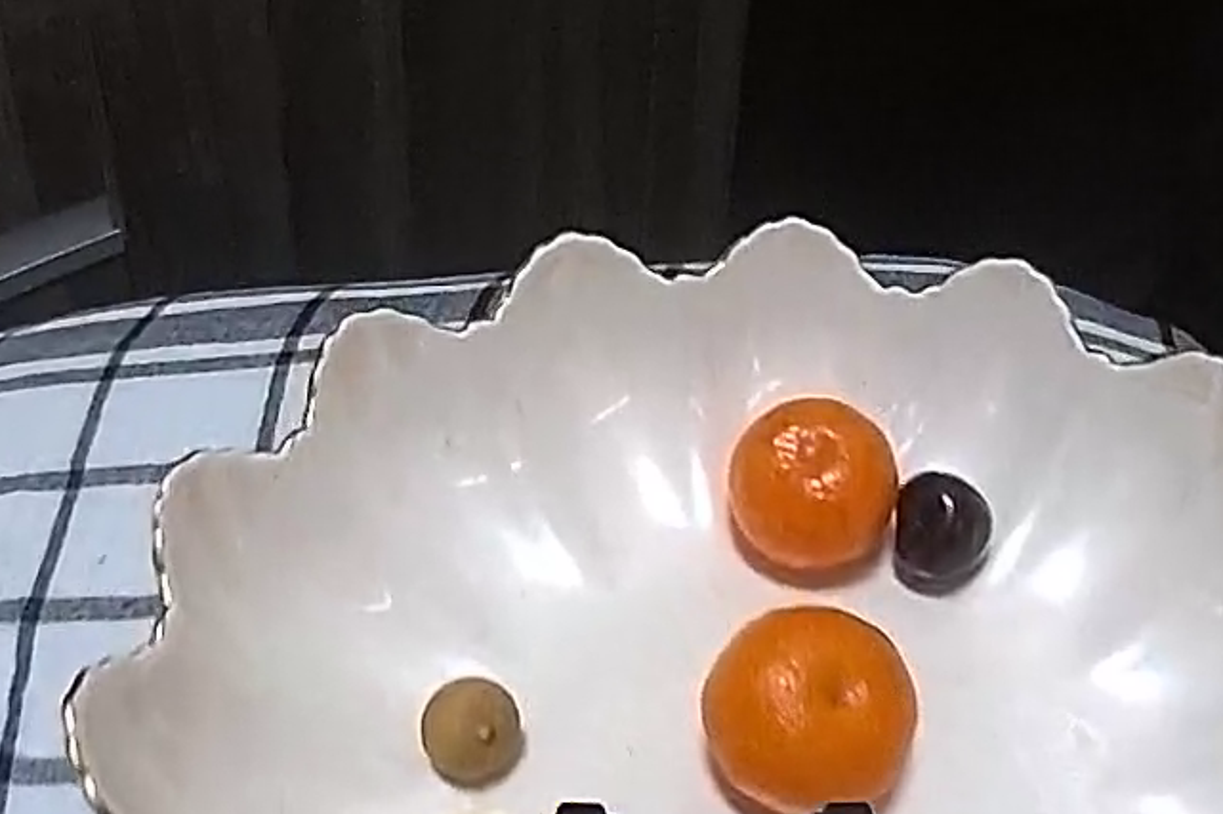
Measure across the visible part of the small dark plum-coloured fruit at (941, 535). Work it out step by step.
Actual span ≈ 3.2 cm
Endpoints: (939, 596), (945, 474)
Span in the image = √((945 - 939)² + (596 - 474)²) = 122 px
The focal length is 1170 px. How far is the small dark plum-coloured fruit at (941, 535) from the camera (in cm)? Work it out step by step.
Distance from the camera = focal length · actual span / span in the image = 1170 · 3.2 / 122 = 30.7 cm
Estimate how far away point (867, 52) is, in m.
0.63
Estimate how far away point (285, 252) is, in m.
0.64
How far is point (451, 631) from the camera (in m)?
0.28
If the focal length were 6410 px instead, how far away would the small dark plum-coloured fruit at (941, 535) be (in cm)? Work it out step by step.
Distance from the camera = focal length · actual span / span in the image = 6410 · 3.2 / 122 = 168.1 cm
